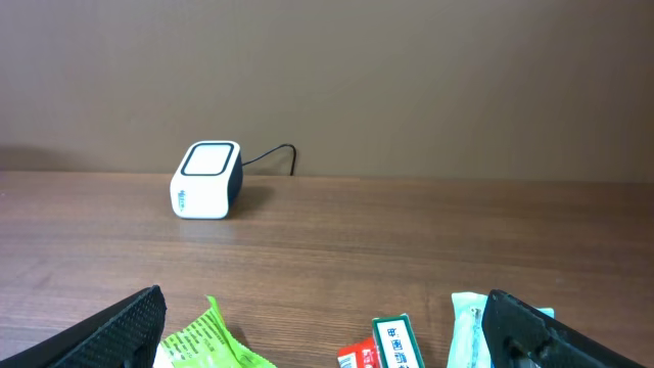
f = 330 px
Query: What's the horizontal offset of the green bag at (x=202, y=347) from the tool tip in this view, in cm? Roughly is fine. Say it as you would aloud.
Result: Ten centimetres to the left
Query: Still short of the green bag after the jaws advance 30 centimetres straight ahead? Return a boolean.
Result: False
